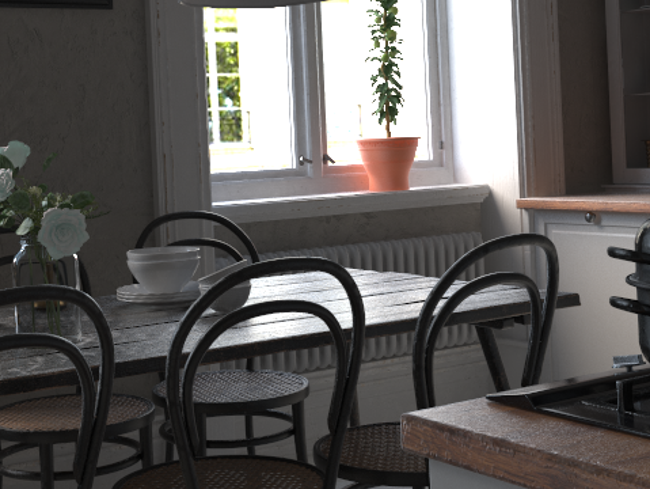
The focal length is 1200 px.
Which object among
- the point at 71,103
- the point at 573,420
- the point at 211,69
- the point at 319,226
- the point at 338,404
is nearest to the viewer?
the point at 573,420

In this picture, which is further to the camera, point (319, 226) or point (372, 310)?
point (319, 226)

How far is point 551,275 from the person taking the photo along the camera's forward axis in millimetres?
2541

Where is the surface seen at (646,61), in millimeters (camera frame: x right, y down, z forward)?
(1222, -699, 4639)

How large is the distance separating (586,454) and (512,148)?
3.68 m

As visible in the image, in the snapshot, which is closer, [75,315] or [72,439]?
[75,315]

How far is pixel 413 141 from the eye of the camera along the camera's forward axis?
4523 millimetres

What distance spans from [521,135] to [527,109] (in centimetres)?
10

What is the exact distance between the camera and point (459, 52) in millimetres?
4812

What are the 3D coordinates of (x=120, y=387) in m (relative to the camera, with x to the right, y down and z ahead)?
(-0.63, 0.44, 3.69)

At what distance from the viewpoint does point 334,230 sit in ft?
14.4

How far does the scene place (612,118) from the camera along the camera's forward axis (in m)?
4.79

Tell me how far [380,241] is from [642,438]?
3394 millimetres

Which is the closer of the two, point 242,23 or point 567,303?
point 567,303

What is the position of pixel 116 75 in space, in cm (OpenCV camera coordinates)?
(-64, -52, 362)

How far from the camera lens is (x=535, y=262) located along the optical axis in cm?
458

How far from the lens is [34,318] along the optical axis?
234 cm

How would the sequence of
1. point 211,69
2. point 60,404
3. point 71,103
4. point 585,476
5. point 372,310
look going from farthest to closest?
1. point 211,69
2. point 71,103
3. point 60,404
4. point 372,310
5. point 585,476

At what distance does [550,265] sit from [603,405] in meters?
1.37

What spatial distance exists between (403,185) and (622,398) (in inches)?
135

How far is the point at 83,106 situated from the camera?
3.56 metres

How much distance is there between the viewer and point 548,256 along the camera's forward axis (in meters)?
2.49

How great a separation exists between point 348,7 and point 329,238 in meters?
4.94
